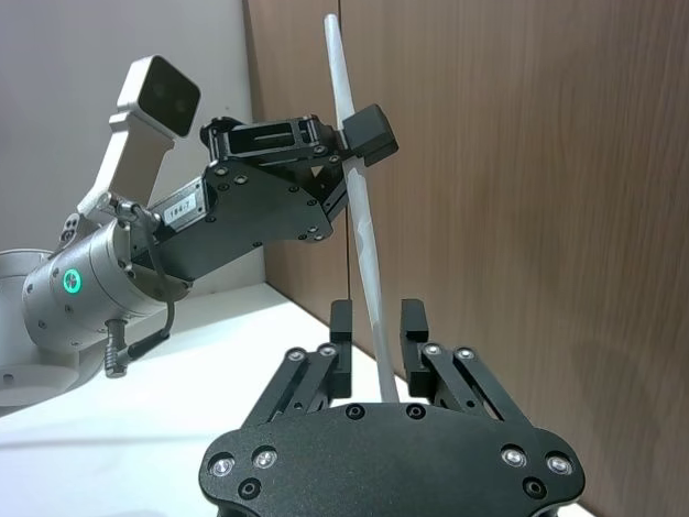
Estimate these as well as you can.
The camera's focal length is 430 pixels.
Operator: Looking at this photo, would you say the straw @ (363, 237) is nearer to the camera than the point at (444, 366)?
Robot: no
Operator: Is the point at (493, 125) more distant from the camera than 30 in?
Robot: no
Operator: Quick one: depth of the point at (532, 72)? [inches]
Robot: about 13.9 in
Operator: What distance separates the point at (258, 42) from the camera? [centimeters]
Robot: about 79.3 cm
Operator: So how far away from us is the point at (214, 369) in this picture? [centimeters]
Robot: about 62.9 cm
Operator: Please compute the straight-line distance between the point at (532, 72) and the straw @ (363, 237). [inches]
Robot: about 10.2 in
